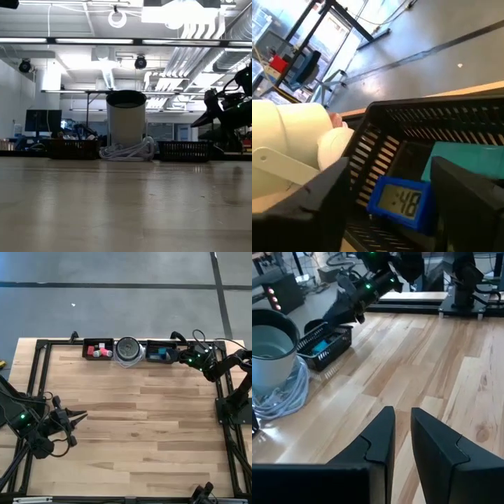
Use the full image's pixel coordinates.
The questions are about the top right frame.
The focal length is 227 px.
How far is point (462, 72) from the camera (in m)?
1.55
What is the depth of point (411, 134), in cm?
22.0
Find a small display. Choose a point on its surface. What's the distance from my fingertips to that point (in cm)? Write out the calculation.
Where the fingertips would meet: pixel (395, 164), depth ≈ 10.9 cm
Small display: pixel (402, 203), depth ≈ 16.8 cm
Ahead = object depth - fingertip depth = 16.8 - 10.9 = 5.9 cm
Right of the fingertips ≈ 1.1 cm
Down from the fingertips ≈ 3.9 cm
Distance = √(ahead² + right² + down²) = √(5.9² + 1.1² + 3.9²) = 7.2 cm
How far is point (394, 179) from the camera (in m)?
0.19
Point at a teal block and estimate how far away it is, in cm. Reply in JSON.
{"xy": [474, 162], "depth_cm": 14.7}
